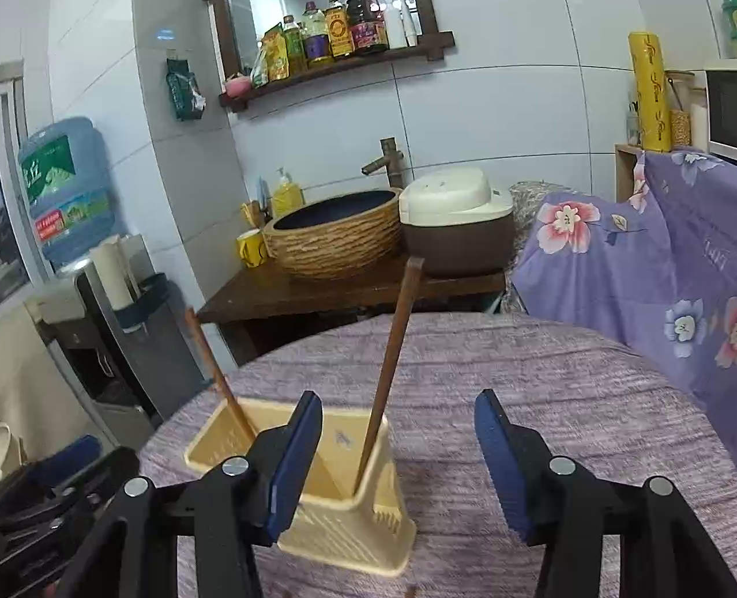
Along the viewing direction, how far away is the point at <466, 540>? Answer: Somewhere near 25.4 centimetres.
Does the camera see the point at <530, 445> from a shorter distance than the point at <514, 34>? Reply YES or NO. Answer: YES.
Tell me the distance from the camera to the point at <448, 539>. Answer: 26.0 centimetres from the camera.
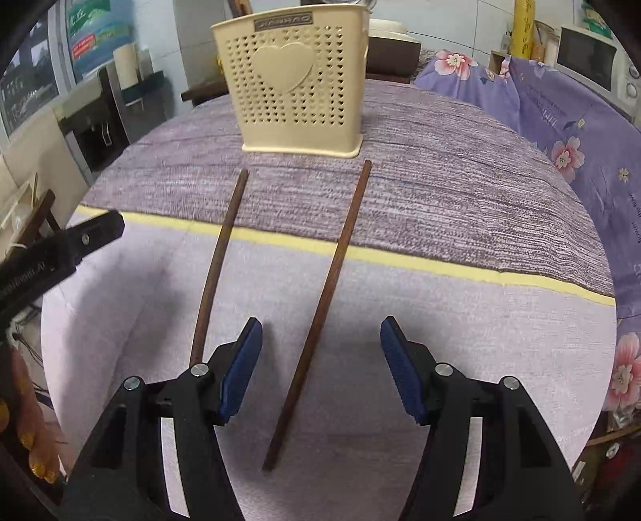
Along the viewing direction, how far away is the point at <488, 155>? Answer: Somewhere near 24.8 centimetres.
Does the camera see the point at <327, 433> from a shorter distance than the point at <201, 145>? Reply YES or NO. Answer: YES.
Tell me the distance from the camera to the point at <500, 237>. Answer: 16.3 centimetres from the camera.
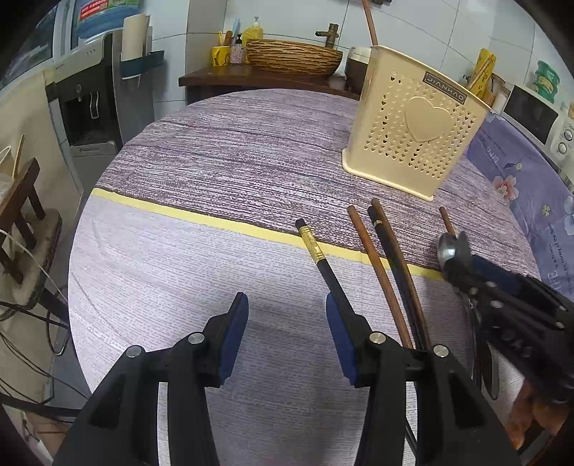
Along the viewing direction, how far away is the point at <240, 114>? Answer: Somewhere near 31.1 centimetres.
Does the camera see the point at <224, 237> from a shorter distance than the point at <340, 321>? Reply YES or NO. Answer: NO.
Tell me the distance from the camera to the point at <337, 141>. Answer: 29.8 centimetres from the camera.
